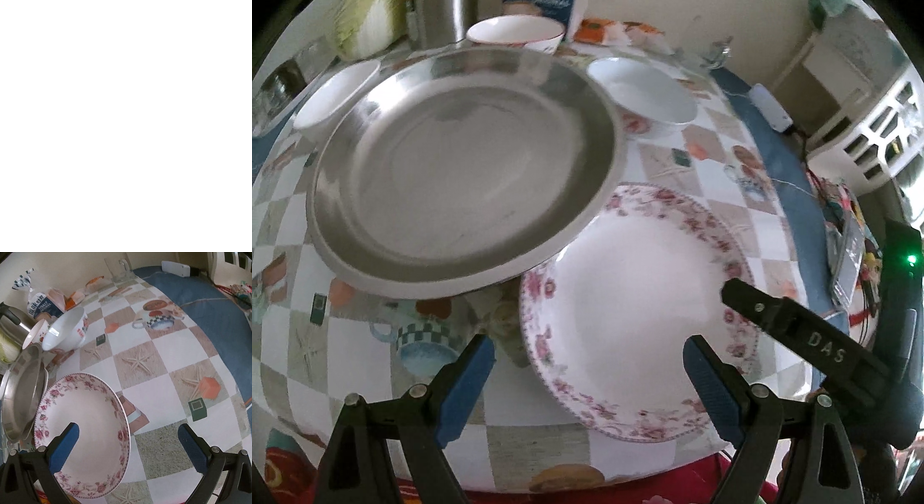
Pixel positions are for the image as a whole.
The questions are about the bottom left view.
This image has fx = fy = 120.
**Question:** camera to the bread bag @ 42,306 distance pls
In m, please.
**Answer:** 0.288

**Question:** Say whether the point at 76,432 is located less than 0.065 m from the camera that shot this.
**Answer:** No.

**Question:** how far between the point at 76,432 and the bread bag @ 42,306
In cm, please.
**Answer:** 44.1

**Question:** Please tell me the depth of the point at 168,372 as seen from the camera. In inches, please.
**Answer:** 5.9

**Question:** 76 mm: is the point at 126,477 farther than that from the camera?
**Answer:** Yes.

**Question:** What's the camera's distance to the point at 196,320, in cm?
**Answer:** 16.6

